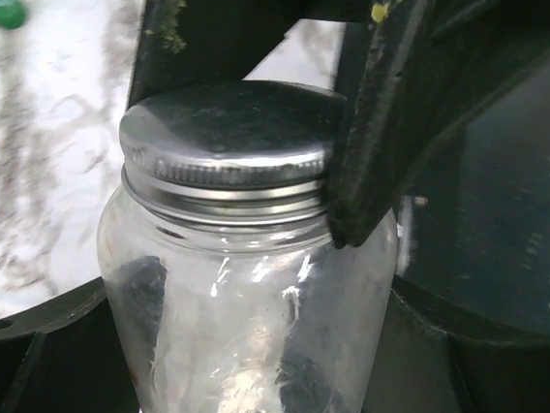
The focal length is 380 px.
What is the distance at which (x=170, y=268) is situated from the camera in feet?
0.231

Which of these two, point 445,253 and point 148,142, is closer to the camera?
point 148,142

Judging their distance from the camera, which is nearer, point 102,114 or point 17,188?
point 17,188

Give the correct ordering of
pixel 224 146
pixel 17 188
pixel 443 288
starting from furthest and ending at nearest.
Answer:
pixel 443 288
pixel 17 188
pixel 224 146

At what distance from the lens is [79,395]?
0.267 feet

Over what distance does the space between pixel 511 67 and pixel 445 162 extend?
34.5 centimetres

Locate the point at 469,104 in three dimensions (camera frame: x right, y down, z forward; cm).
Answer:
(4.2, -2.2, 8.2)

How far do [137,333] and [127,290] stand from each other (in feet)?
0.035

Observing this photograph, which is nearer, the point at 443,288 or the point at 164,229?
the point at 164,229

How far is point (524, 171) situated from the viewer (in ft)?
1.410

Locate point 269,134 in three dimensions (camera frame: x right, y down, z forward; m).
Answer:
(-0.001, -0.013, 0.069)

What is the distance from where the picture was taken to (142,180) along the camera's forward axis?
0.067 metres

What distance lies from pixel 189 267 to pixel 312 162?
0.029m

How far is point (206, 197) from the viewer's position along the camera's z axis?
6.3cm

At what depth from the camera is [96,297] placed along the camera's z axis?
9.4cm

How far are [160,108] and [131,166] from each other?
0.062 feet

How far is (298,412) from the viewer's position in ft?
0.277

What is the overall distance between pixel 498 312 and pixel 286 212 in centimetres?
40.6

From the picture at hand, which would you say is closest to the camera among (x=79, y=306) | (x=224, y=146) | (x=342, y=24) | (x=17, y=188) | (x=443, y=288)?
(x=224, y=146)

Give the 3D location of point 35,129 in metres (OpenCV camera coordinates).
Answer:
(-0.199, -0.064, 0.310)

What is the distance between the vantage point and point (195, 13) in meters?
0.096

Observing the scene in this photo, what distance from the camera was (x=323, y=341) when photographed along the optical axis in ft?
0.248

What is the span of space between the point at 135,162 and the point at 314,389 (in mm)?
60
